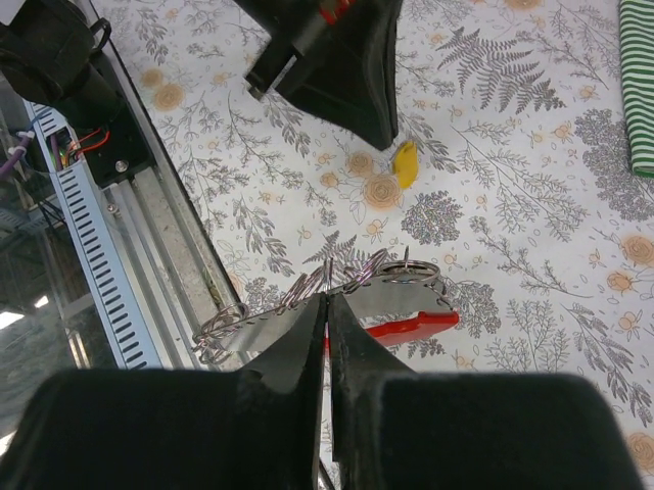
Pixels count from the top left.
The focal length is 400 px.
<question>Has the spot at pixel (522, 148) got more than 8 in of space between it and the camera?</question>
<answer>yes</answer>
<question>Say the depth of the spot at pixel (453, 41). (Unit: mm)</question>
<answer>It's about 473 mm away.</answer>
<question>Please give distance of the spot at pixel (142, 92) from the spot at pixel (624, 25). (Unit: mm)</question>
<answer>573 mm or so.</answer>
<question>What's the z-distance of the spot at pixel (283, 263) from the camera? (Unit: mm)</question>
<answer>About 407 mm.</answer>
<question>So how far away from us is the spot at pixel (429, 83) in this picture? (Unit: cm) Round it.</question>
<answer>Close to 46 cm.</answer>
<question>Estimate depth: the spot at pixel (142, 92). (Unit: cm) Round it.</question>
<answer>Roughly 49 cm.</answer>
